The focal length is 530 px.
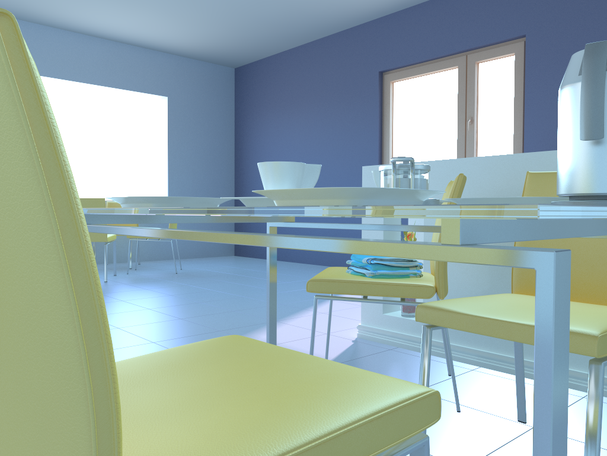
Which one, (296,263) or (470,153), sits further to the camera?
(296,263)

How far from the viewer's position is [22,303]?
0.37m

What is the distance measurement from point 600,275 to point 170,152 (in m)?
5.76

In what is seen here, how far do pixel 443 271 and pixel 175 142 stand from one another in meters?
5.42

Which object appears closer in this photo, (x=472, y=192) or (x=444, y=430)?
(x=444, y=430)

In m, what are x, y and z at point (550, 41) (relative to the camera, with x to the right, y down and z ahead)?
(1.86, -1.40, 3.95)

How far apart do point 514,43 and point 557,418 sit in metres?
4.37

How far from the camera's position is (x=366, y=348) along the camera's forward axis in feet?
7.43

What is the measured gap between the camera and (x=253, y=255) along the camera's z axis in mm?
6761

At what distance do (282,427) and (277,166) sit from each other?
538mm

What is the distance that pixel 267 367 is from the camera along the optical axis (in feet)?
2.28

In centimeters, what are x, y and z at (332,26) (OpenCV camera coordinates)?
(30, -207, 541)

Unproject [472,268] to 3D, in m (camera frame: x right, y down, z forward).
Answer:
(0.65, 0.15, 2.03)

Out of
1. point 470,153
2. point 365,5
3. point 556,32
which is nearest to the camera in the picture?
point 556,32

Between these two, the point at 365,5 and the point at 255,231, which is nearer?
the point at 365,5

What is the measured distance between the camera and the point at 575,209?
43 centimetres

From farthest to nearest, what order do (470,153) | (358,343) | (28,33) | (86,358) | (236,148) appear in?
1. (236,148)
2. (28,33)
3. (470,153)
4. (358,343)
5. (86,358)

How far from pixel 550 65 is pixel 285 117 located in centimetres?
309

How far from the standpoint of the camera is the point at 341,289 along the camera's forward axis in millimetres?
1593

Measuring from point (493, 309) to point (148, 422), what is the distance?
2.68 ft

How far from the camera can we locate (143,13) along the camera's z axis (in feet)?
16.7

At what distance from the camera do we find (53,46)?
548 centimetres

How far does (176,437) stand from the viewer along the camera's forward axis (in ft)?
1.60
